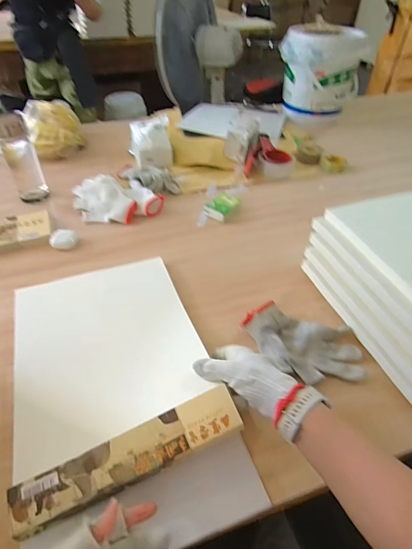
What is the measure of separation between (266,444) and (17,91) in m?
2.39

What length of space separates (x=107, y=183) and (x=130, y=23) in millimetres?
1827

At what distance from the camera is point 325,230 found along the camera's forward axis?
1.838 feet

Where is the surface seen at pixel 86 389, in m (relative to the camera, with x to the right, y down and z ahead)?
(-0.162, 0.156, 0.470)

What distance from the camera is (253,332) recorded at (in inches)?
21.47

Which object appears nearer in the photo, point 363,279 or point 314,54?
point 363,279

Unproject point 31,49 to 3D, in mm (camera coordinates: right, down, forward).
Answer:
(-861, -1111, 1700)

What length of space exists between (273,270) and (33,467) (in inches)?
18.86

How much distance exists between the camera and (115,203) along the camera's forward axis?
30.00 inches

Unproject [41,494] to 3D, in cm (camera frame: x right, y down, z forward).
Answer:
(-17.7, 23.7, 37.1)

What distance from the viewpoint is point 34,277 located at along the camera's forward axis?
2.225 feet

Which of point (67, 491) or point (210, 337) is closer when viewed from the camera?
point (67, 491)

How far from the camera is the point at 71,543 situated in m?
0.29

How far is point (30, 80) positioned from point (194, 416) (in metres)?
2.21

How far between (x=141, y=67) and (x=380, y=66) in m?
1.47

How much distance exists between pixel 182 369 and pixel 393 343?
0.29 m

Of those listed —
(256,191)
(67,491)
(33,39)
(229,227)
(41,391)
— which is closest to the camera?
(67,491)

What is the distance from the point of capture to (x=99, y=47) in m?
2.11

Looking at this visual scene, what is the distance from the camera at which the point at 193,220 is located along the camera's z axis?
30.57 inches

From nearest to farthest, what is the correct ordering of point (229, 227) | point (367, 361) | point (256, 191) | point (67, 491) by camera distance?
point (67, 491), point (367, 361), point (229, 227), point (256, 191)

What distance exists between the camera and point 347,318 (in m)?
0.56

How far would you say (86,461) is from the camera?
1.266ft

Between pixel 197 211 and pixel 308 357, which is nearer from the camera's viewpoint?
pixel 308 357
